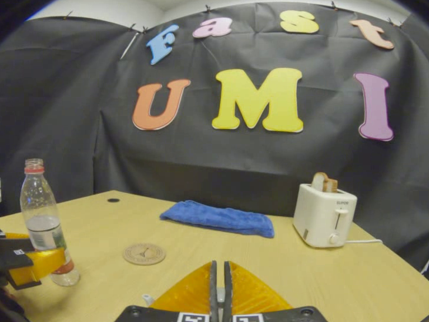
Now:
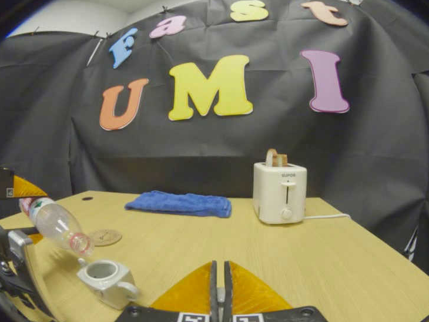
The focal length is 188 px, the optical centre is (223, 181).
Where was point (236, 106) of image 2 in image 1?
[286, 122]
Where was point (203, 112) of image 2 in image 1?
[250, 124]
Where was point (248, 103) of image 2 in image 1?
[299, 121]
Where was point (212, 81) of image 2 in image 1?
[262, 93]
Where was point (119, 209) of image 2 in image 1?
[153, 218]
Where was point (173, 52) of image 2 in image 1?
[220, 55]
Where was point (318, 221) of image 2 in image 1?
[356, 245]
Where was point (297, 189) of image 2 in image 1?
[347, 216]
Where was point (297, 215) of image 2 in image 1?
[341, 240]
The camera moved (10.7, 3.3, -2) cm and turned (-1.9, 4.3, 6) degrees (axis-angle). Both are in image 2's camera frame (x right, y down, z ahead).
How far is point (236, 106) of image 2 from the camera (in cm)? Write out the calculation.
In image 1: (286, 122)
Lens distortion: too large to triangulate
Estimated depth ≈ 65.4 cm
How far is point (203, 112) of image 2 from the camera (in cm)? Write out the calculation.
In image 1: (250, 124)
Lens distortion: too large to triangulate
Estimated depth ≈ 70.1 cm
